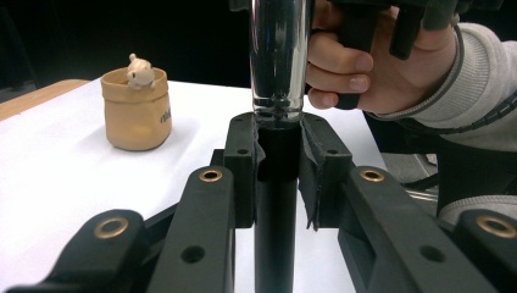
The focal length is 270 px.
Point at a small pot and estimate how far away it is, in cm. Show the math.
Location: (135, 110)
Opposite edges: (105, 112), (170, 105)
Span in the image = sqrt((170 - 105)^2 + (112 - 105)^2) = 65 px
True span ≈ 7.1 cm
Depth = focal length * true span / span in the image = 270 * 7.1 / 65 = 29.5 cm
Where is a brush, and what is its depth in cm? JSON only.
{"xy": [277, 73], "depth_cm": 8.7}
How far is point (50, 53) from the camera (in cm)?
109.7
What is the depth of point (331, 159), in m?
0.08
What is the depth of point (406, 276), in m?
0.04
